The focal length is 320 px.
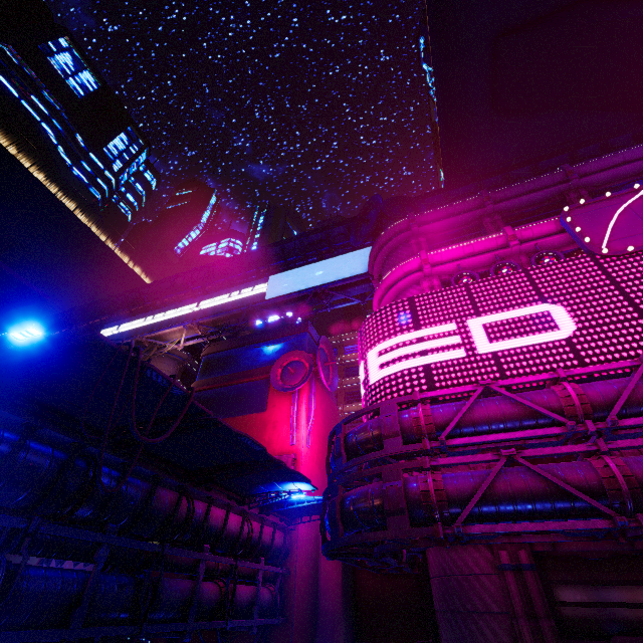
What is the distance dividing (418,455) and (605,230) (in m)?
14.6

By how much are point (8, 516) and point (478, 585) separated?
14444 mm

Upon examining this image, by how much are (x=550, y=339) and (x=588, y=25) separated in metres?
40.3

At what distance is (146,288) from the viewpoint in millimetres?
43406

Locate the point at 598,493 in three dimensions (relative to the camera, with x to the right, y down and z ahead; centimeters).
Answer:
(772, 481, 897)

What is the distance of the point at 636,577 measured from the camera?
33.2 feet

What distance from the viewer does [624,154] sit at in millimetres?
20125

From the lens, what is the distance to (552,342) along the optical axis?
13625 mm

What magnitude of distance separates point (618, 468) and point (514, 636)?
6271mm

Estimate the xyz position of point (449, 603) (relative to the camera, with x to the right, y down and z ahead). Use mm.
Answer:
(4713, 10368, 11828)

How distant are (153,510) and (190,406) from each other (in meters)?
6.20

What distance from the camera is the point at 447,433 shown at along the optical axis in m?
11.3

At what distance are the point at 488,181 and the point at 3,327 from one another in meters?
97.4

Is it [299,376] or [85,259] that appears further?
[85,259]

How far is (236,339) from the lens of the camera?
1400 inches

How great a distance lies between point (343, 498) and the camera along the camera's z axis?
12.5 metres

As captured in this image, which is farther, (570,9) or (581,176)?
(570,9)

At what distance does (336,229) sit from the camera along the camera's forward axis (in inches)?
1419

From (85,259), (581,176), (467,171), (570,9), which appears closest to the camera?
(581,176)

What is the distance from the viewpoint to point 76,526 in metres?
10.1

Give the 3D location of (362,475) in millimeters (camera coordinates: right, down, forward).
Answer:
(1499, 5681, 11844)

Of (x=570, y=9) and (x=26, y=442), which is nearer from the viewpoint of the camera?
(x=26, y=442)

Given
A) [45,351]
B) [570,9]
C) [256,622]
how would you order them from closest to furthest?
[45,351], [256,622], [570,9]
